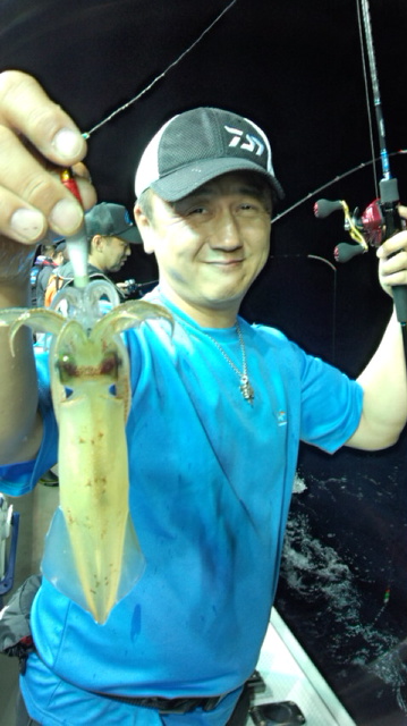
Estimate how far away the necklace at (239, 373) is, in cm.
78.5
